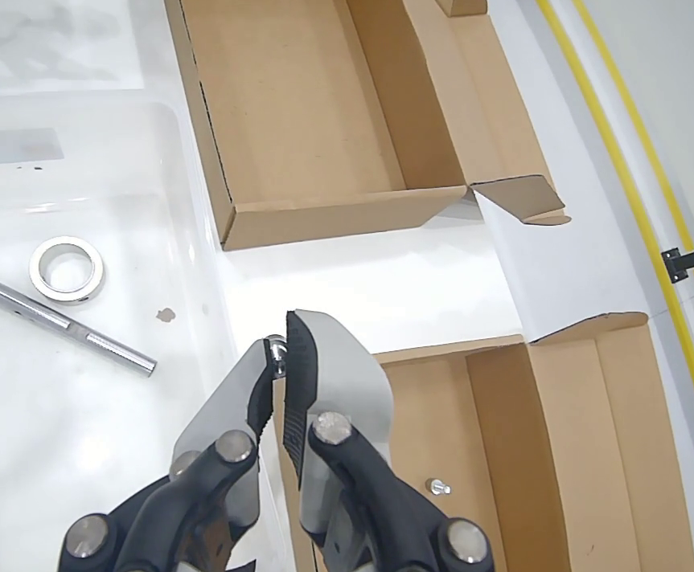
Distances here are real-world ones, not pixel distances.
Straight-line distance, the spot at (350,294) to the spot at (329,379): 26.7 cm.
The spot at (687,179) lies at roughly 176.3 cm from the camera.
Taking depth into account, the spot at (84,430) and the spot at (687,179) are 229.6 cm apart.
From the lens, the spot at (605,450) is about 44.4 cm away.
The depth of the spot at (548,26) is 179.2 cm.
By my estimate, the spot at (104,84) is 31.8 cm from the camera.
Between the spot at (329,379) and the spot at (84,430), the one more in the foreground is the spot at (329,379).
